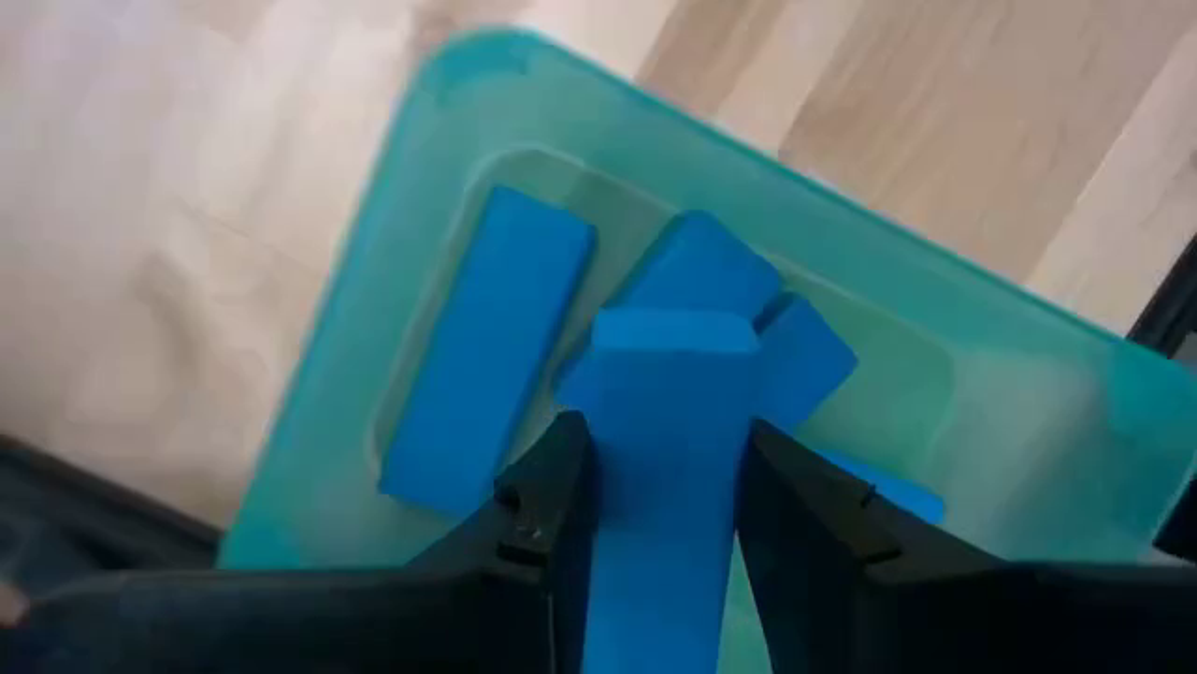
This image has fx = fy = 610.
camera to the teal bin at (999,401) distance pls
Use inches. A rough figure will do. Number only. 8
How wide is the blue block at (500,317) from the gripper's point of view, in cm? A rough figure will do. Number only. 3
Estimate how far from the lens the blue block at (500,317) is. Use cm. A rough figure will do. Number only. 16
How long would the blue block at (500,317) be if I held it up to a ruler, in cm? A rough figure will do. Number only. 9
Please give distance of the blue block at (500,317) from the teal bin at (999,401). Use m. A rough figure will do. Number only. 0.17
